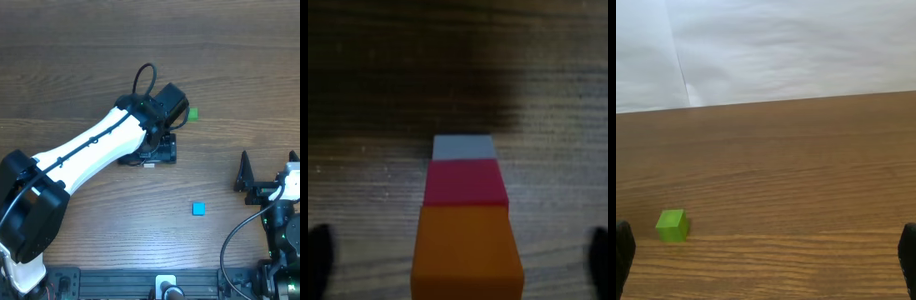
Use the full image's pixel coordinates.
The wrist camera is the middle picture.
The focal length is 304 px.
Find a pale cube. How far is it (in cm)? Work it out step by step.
Location: (463, 147)
Opposite edges: (433, 147), (493, 147)
Span in pixels = 493 - 433 = 60 px
Real span ≈ 2.5 cm
Depth = focal length * real span / span in pixels = 304 * 2.5 / 60 = 12.7 cm
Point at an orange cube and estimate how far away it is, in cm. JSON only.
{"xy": [467, 249], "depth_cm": 7.5}
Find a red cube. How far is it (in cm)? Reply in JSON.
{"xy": [465, 185], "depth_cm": 10.0}
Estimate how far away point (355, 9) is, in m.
0.117
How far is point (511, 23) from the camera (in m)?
0.121
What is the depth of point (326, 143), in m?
0.138
